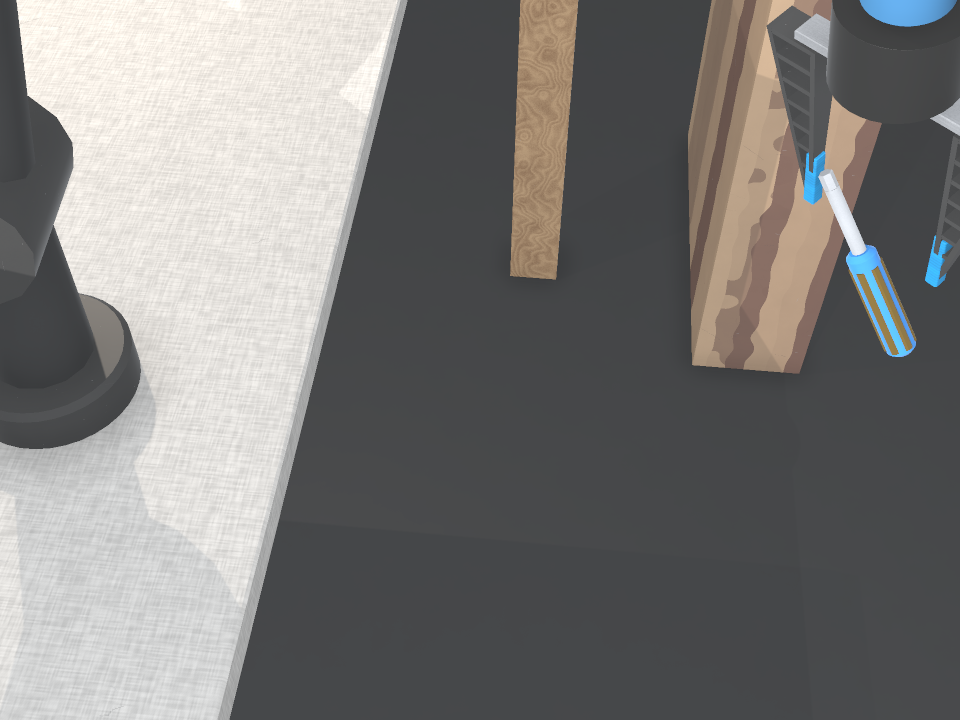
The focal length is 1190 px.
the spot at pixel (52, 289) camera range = 68.7 centimetres.
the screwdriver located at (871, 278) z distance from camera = 68.8 centimetres.
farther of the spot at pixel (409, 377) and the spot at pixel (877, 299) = The spot at pixel (409, 377).
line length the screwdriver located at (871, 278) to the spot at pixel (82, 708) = 49.8 centimetres.
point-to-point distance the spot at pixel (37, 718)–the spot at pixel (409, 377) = 126.1 centimetres.
